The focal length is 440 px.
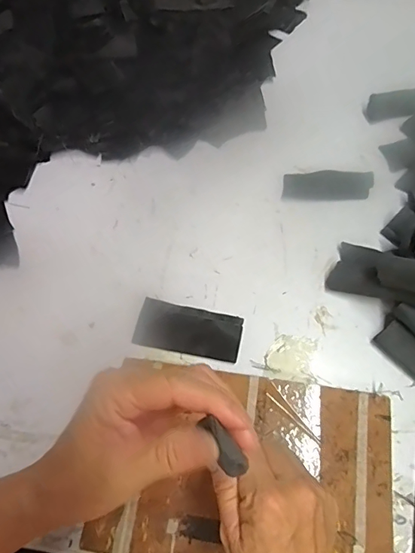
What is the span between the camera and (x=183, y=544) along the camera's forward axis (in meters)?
0.383

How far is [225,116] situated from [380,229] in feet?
0.844

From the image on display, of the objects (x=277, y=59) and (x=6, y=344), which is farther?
(x=277, y=59)

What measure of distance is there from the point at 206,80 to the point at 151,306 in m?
0.332

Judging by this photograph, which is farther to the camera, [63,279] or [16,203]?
[16,203]

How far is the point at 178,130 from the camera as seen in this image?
0.595 m

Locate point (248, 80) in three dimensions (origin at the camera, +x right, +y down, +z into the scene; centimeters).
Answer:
(5.9, -28.0, 62.8)

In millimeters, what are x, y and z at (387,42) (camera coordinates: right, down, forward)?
(297, -386, 728)

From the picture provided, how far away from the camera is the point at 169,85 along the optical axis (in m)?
0.593

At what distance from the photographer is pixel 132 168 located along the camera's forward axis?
23.35 inches

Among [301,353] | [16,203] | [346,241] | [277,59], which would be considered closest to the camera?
[301,353]

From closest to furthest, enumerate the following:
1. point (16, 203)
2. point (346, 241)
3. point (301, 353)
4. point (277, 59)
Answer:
point (301, 353) < point (346, 241) < point (16, 203) < point (277, 59)

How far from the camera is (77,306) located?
0.505 metres

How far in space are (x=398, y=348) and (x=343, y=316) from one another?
0.212 ft

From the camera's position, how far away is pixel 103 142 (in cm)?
58.4

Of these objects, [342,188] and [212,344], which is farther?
[342,188]

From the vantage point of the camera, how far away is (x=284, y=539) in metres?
0.245

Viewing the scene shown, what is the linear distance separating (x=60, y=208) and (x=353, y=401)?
0.421m

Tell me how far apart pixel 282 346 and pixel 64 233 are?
0.302 m

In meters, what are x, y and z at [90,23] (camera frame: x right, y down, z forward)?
(-0.163, -0.353, 0.612)

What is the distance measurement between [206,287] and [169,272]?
4.9 cm

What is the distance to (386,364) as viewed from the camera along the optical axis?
45.8 centimetres

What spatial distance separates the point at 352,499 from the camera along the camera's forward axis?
39.3 cm
